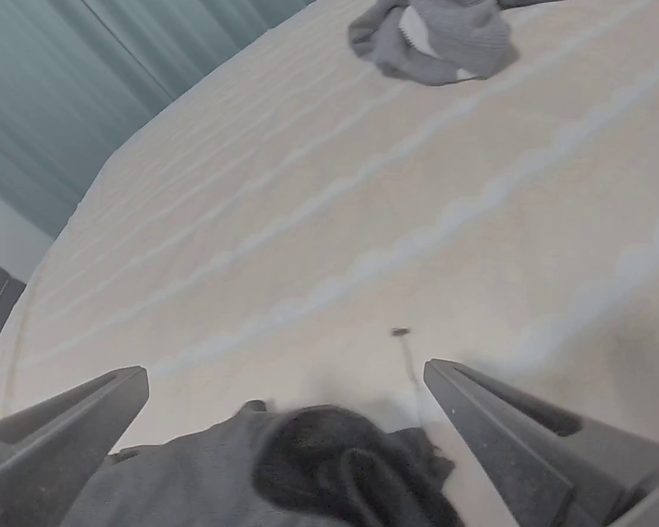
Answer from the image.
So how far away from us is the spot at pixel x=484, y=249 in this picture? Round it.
About 6 in
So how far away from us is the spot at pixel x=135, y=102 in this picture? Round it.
About 46 in
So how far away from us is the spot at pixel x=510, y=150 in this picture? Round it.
About 6 in
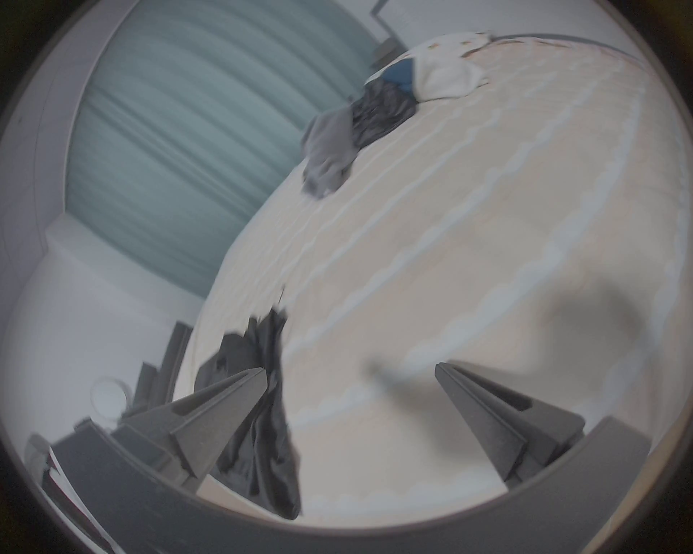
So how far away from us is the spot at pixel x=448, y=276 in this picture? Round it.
About 5 in
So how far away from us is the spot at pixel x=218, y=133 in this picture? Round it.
About 40 in
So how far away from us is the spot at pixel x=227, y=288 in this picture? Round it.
About 24 in
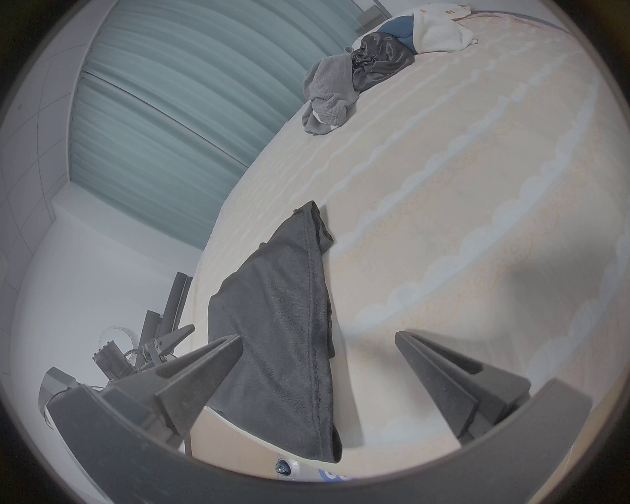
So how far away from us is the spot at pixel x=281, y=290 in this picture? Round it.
About 7 in
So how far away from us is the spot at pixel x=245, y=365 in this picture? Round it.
About 6 in
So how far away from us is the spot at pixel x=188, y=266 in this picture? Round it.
About 82 in
